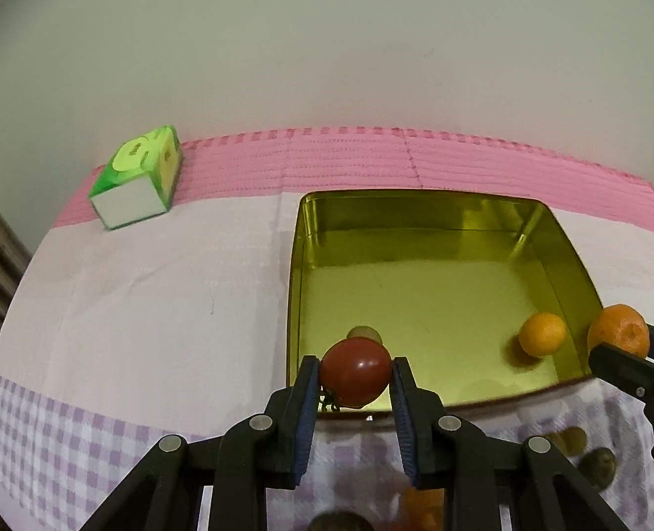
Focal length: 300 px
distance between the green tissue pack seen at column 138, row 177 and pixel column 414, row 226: 12 inches
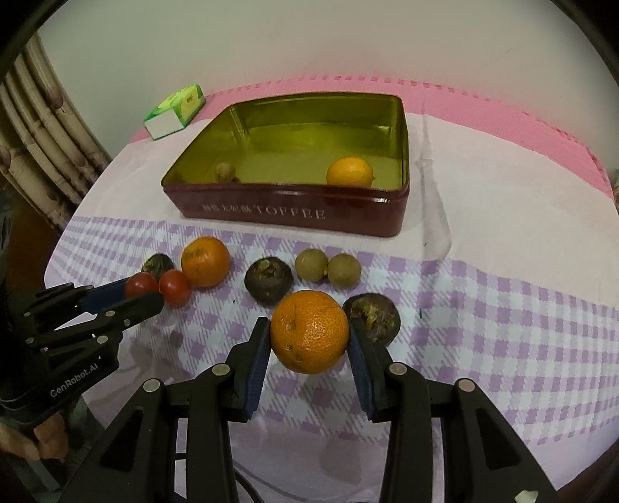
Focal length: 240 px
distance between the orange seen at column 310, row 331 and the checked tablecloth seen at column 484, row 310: 5 inches
